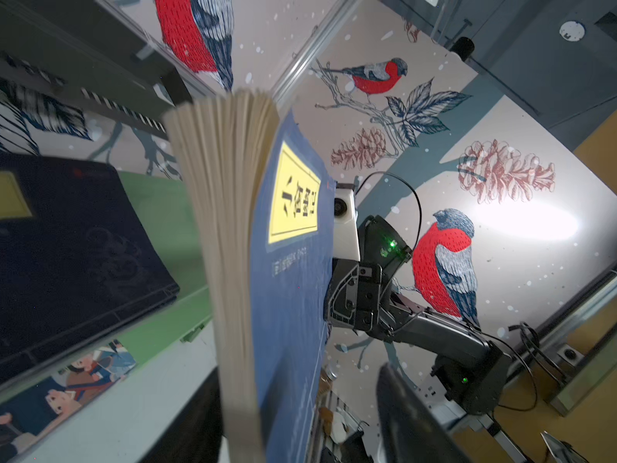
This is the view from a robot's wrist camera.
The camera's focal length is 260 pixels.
camera to pixel (284, 24) distance pls
Don't use digits. -> Six hundred sixty-seven millimetres
Range to pixel (441, 266)? Don't use digits. -> Seven hundred sixty-six millimetres
What's the additional depth of pixel (527, 168) compared with pixel (145, 414)? Don't use digits. -> Two hundred seventy-eight millimetres
Please tell me whether pixel (469, 236) or pixel (16, 154) is farther from the camera. -> Pixel (469, 236)
I want to know how far pixel (441, 266) is from pixel (527, 168). Don't use digits. -> Three hundred twenty-three millimetres
depth from camera for pixel (469, 313)
Don't use digits. -> Seven hundred seventy millimetres
